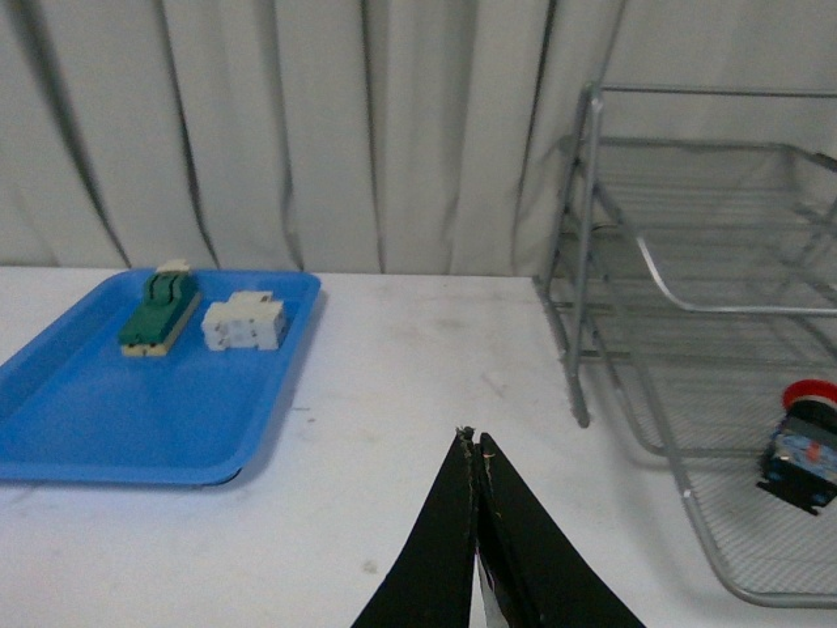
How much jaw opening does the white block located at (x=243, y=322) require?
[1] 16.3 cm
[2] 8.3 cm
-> [2]
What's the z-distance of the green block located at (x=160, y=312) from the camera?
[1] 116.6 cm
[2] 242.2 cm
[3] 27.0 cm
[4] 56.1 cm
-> [4]
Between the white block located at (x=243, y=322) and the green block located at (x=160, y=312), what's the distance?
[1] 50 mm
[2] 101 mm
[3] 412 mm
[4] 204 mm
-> [2]
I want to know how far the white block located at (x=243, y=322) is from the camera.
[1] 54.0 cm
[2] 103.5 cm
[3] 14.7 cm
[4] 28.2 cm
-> [1]
